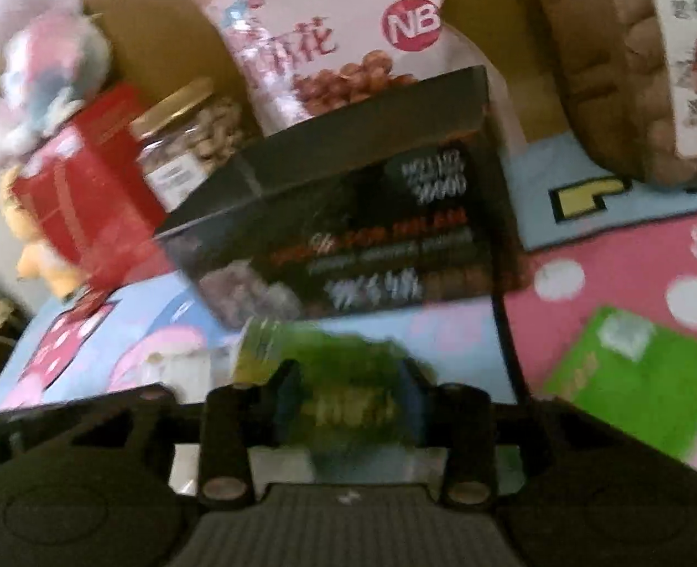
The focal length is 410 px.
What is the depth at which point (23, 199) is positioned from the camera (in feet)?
1.287

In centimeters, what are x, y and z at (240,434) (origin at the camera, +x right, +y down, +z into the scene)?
(-2.1, 2.9, 7.4)

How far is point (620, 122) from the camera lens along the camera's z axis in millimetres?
221

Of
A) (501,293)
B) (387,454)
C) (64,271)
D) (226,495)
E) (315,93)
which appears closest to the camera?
(226,495)

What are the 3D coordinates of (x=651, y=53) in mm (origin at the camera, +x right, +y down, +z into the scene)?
(147, -109, 134)

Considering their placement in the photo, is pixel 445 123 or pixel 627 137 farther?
pixel 627 137

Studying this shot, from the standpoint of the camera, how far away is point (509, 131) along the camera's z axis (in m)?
0.271

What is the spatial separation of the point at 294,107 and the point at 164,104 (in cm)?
11.6

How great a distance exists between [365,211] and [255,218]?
0.192 feet

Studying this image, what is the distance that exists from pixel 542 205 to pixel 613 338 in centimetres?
12.3

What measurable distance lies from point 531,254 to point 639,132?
0.319 ft

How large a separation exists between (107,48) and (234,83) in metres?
0.179

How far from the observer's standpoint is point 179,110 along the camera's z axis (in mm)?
306

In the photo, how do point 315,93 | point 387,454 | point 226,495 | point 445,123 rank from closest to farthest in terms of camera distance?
point 226,495 → point 387,454 → point 445,123 → point 315,93

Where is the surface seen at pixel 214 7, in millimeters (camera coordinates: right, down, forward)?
(-122, -249, 298)

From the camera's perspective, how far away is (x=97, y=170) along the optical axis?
1.112 feet

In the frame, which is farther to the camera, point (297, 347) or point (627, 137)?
point (627, 137)

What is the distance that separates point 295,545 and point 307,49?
0.311 meters

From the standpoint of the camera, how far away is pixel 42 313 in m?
0.566

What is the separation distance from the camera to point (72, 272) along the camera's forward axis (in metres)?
0.528

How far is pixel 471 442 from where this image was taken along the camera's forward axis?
0.070 m

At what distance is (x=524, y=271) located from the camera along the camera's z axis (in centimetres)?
18.5
